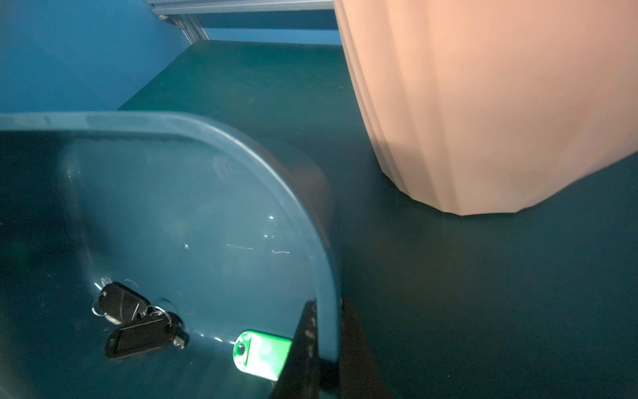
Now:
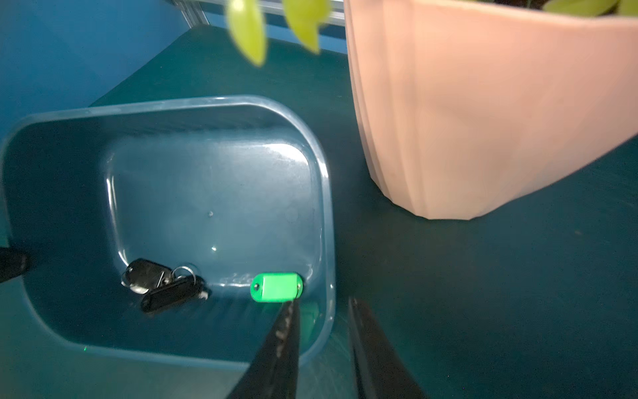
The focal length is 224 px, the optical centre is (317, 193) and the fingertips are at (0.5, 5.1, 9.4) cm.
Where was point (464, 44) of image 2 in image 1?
out of view
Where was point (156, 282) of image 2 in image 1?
[130, 314]
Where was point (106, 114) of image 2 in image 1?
[58, 120]
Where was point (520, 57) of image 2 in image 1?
out of view
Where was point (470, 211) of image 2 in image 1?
[517, 203]
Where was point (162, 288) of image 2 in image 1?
[136, 324]
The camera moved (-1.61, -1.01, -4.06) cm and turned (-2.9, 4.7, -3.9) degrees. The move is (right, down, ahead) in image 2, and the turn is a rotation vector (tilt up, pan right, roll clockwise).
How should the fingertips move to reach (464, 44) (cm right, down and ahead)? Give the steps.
In image 1: out of view, so can't triangulate
Depth by eye ≈ 8.9 cm
Right of the camera ≈ 5.9 cm
Down from the camera ≈ -5.5 cm
Offset = (right, down, depth) - fingertips = (5.9, -5.5, 8.9) - (0.5, 5.1, 9.4) = (5.4, -10.6, -0.5) cm
Between the fingers? no
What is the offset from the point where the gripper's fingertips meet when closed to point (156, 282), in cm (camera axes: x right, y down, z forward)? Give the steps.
In image 1: (130, 314)
Lens distortion: small
Without the rotation = (130, 314) rotated by (2.9, -4.7, 3.9) degrees = (94, 294)
Parallax in x = 94 - 156 = -62 px
Pixels from centre = 94 - 317 = -223 px
Depth = (focal length * move right - pixels from centre * move ahead) / parallax = (224 * (-1.61) - (-223) * (-4.06)) / (-62) = (-360.64 - 905.38) / (-62) = -1266.02 / (-62) = 20.4 cm
Right of the camera ≈ -14.7 cm
Down from the camera ≈ 7.6 cm
Offset = (right, down, depth) - fingertips = (-14.7, 7.6, 20.4) - (0.5, 5.1, 9.4) = (-15.2, 2.5, 11.0) cm
Between the fingers? no
